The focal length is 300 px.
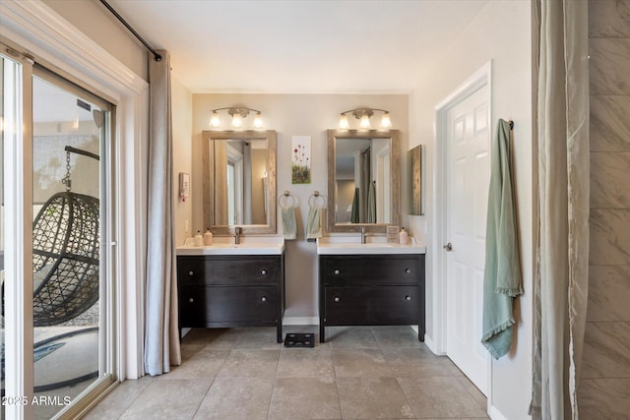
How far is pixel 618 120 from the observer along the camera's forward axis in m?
1.36

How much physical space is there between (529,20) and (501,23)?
24cm

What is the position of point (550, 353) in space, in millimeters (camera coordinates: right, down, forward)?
(987, 602, 1255)

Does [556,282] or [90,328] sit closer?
[556,282]

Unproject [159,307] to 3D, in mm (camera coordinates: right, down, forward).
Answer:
(-1140, 716, 2203)

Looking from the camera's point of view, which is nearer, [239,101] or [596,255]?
[596,255]

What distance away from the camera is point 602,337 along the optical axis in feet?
4.51

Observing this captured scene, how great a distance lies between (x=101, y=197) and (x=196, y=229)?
113 cm

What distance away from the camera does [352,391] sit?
2047 millimetres

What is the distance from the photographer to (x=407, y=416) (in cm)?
181

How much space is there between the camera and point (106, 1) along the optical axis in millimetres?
1763

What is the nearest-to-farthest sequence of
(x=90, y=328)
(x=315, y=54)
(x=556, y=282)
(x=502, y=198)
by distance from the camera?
(x=556, y=282)
(x=502, y=198)
(x=90, y=328)
(x=315, y=54)

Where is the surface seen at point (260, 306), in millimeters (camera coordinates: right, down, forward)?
(-494, 872, 2709)

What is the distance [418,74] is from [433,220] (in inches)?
54.4

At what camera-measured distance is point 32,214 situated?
149 centimetres

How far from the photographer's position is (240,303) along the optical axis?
2697 mm

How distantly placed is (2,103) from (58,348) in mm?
1339

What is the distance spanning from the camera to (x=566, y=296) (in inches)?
50.1

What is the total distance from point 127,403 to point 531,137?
110 inches

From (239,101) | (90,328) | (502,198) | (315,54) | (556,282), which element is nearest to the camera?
(556,282)

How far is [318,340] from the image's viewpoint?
2840 millimetres

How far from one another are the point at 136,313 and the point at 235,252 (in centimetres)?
86

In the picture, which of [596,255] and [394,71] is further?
[394,71]
